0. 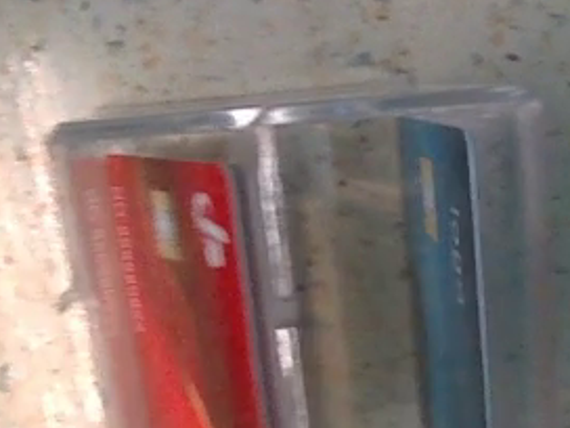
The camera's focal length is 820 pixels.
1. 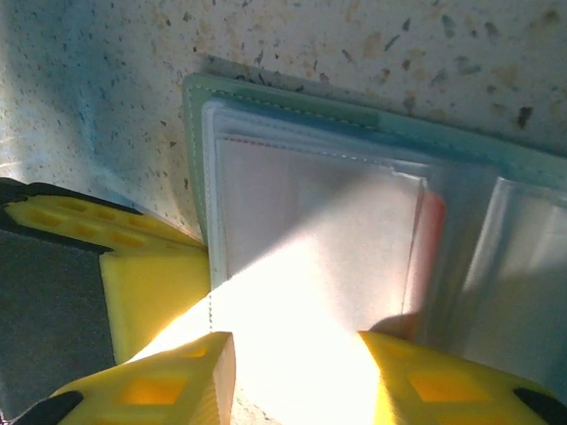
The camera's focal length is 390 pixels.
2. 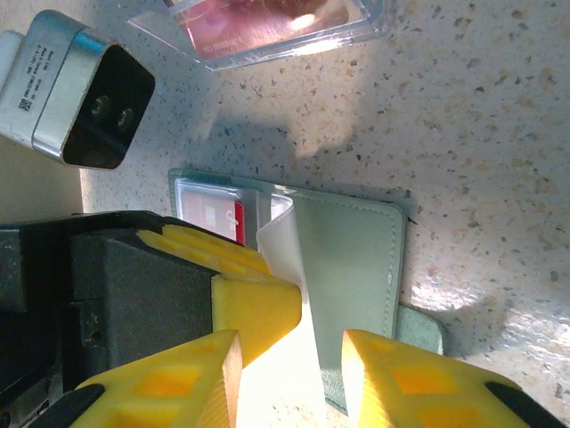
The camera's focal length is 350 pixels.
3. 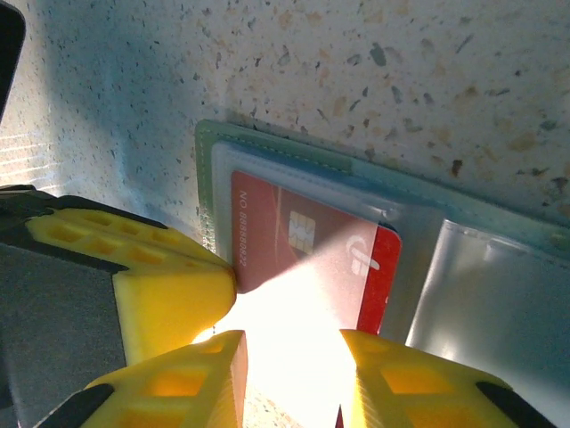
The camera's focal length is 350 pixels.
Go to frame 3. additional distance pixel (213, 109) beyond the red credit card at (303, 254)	22 mm
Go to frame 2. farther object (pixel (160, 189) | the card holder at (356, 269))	pixel (160, 189)
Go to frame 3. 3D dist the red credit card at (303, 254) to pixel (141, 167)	109 mm
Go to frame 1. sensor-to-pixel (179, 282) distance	123 mm
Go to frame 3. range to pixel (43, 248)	89 mm
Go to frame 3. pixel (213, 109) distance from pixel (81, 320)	75 mm
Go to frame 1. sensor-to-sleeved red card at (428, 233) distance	73 mm
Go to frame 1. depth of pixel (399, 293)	83 mm
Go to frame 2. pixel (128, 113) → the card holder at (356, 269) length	112 mm
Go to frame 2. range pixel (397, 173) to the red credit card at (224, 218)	96 mm
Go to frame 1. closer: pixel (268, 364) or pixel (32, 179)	pixel (268, 364)
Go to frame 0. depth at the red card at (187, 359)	131 mm
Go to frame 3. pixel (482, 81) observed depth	65 mm
